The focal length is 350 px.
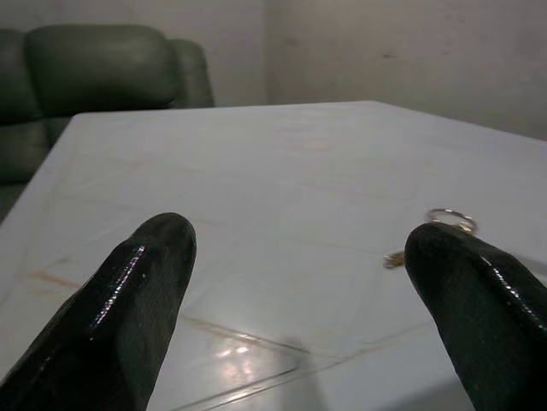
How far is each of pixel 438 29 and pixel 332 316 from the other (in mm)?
935

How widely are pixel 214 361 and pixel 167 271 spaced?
12.2cm

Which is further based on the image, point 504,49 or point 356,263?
point 504,49

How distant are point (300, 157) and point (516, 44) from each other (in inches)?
27.56

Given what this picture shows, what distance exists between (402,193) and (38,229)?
14.28 inches

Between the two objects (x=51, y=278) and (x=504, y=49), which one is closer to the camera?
(x=51, y=278)

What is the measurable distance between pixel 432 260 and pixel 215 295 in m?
0.166

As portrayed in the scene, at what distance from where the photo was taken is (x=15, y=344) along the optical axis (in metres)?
0.188

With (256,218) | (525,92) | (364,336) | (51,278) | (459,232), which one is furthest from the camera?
(525,92)

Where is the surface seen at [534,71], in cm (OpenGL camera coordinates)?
(60.4, 31.8, -80.9)

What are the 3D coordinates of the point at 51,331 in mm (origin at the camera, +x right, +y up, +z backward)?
(-38, -21, -57)

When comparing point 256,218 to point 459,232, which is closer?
point 459,232

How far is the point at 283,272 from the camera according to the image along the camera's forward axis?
0.821ft

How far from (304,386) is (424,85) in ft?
3.133

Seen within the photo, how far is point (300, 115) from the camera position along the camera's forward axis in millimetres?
833

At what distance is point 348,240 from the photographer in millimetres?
292

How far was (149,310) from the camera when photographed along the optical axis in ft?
0.227

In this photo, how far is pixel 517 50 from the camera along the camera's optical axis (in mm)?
816

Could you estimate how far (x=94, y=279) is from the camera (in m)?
0.066

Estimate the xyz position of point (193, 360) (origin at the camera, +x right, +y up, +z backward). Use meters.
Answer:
(-0.046, -0.082, -0.180)

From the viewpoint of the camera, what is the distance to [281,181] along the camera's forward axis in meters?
0.407

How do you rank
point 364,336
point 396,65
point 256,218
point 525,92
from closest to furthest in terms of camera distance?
point 364,336
point 256,218
point 525,92
point 396,65

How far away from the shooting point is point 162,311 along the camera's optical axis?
77 millimetres
